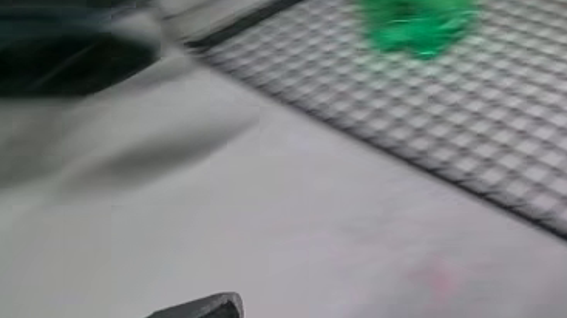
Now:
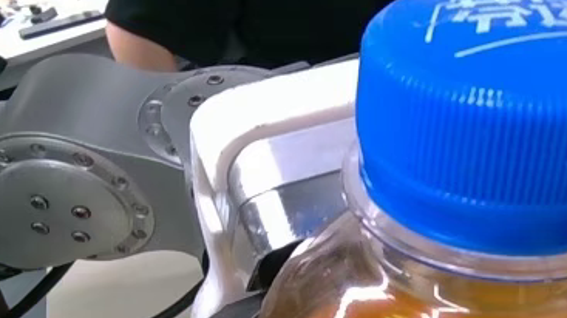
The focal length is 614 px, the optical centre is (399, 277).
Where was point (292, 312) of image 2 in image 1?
out of view
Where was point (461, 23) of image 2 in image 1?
out of view
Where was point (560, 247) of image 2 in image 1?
out of view
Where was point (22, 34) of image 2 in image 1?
out of view
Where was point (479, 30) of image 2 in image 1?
out of view
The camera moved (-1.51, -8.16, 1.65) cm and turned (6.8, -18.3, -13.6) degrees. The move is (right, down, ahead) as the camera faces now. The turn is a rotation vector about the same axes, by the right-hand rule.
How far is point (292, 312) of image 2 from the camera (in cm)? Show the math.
Match in image 1: out of view, so can't triangulate
Estimated depth: about 7.5 cm
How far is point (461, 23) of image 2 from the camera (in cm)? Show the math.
Match in image 1: out of view, so can't triangulate
Estimated depth: about 6.1 cm
